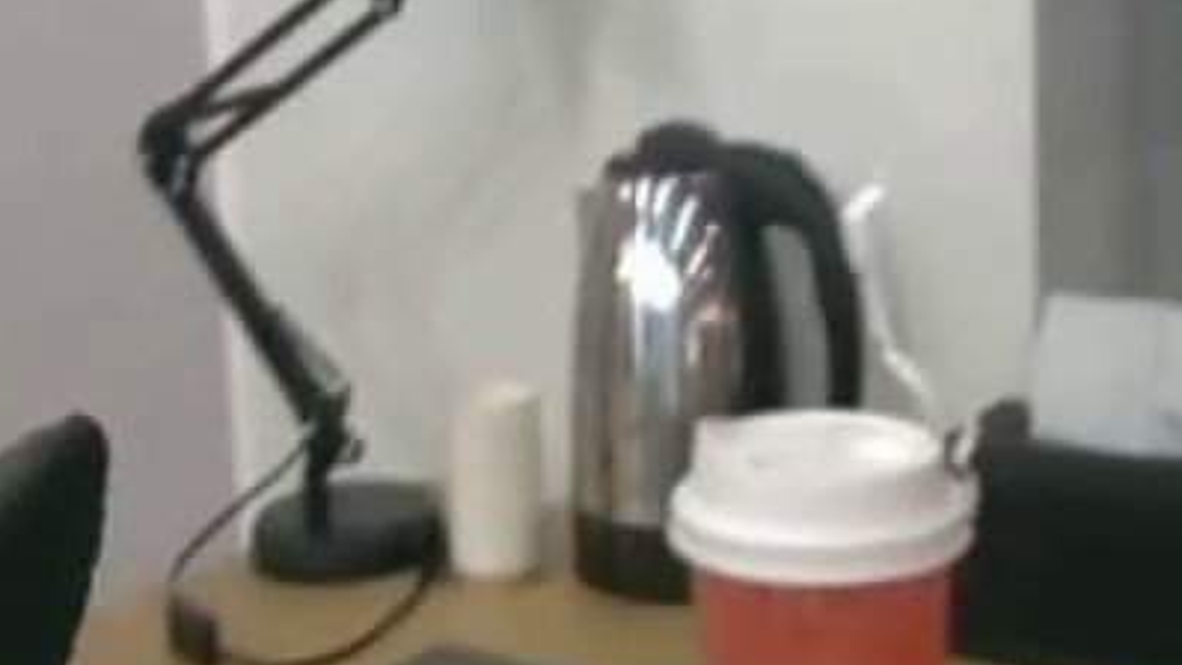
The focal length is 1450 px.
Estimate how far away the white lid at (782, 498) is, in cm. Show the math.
Actual size ~ 8.9 cm
Edges: (672, 498), (975, 498)
Size in pixels = 975 - 672 = 303 px
Distance = focal length * actual size / size in pixels = 1450 * 8.9 / 303 = 42.6 cm
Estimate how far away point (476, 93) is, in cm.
124.2
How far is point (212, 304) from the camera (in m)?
1.508
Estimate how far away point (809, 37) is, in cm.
102.6
